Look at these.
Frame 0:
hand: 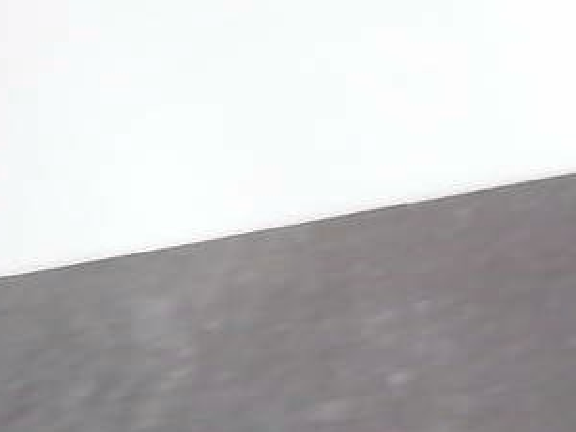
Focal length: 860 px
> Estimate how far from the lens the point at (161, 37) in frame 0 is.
about 72.9 centimetres
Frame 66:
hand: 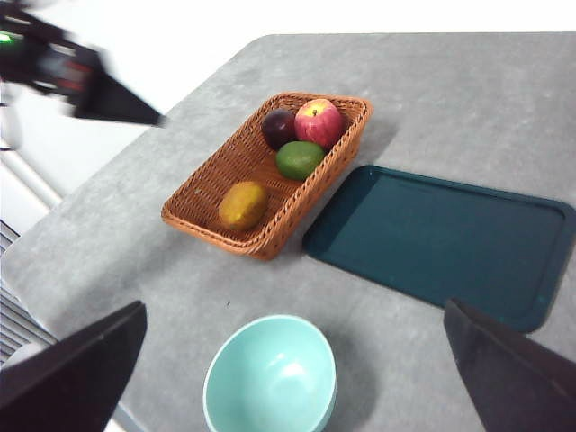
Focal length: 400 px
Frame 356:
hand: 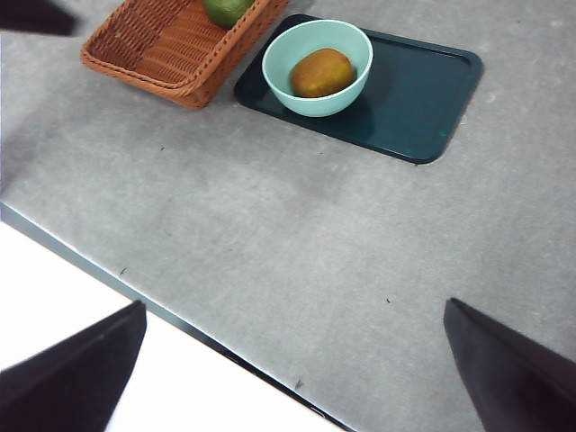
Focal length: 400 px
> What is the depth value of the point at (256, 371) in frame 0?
about 55.9 centimetres
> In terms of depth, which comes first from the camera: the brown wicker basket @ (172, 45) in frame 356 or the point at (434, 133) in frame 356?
the point at (434, 133) in frame 356
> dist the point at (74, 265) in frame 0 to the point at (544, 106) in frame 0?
about 44.0 centimetres
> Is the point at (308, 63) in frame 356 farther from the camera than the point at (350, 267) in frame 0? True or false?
false
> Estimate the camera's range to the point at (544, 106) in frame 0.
about 70.7 centimetres
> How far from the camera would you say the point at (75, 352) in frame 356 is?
about 9.0 centimetres
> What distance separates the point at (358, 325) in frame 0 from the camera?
about 58.3 centimetres
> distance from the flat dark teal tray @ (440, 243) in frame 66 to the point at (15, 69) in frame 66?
about 43.9 centimetres
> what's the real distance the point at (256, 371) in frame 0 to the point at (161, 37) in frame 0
about 30.7 centimetres
